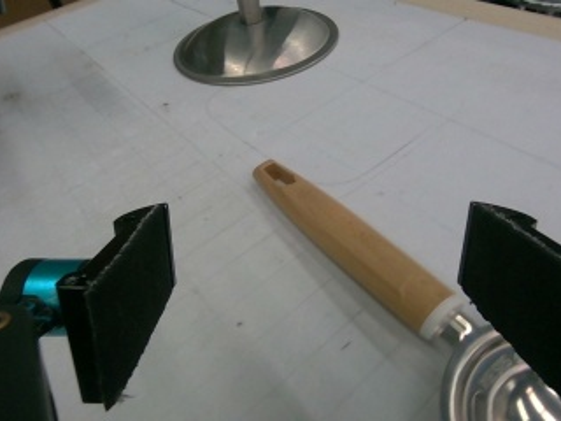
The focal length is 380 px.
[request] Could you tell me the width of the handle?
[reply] That'd be about 2.1 cm.
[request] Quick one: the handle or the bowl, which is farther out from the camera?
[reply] I'd go with the handle.
